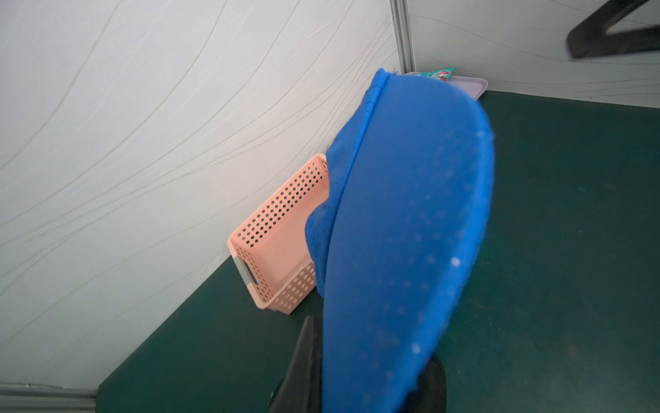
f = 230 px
Q1. How far is the point at <514, 271> to the point at <165, 94>?
A. 355 millimeters
B. 632 millimeters
A1. B. 632 millimeters

Q2. How far is the point at <57, 362> to the point at <283, 225>?
A. 846 millimeters
B. 483 millimeters
A2. B. 483 millimeters

Q3. How far is the point at <282, 215> to the point at <491, 302>?
A. 659 millimeters
B. 431 millimeters
C. 1008 millimeters
A3. B. 431 millimeters

Q4. Tell me the distance from the camera to the point at <514, 271>.
A. 345 millimeters
B. 846 millimeters
C. 540 millimeters
D. 220 millimeters
A4. A. 345 millimeters

